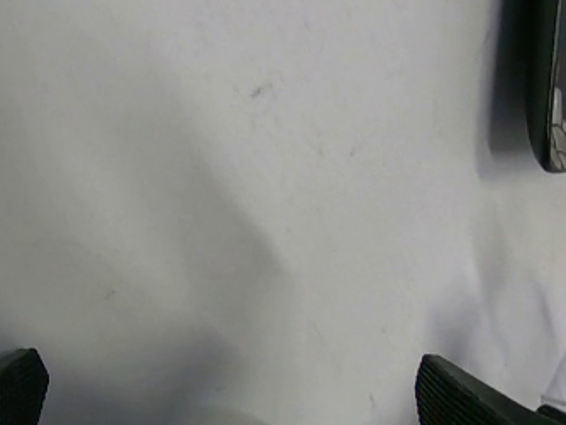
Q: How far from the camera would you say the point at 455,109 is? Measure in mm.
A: about 271 mm
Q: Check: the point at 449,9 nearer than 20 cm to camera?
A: nope
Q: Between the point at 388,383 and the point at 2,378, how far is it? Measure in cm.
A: about 18.4 cm
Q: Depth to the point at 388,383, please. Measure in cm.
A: about 27.3 cm
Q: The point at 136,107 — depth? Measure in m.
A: about 0.155 m
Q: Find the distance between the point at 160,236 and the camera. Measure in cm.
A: about 16.6 cm
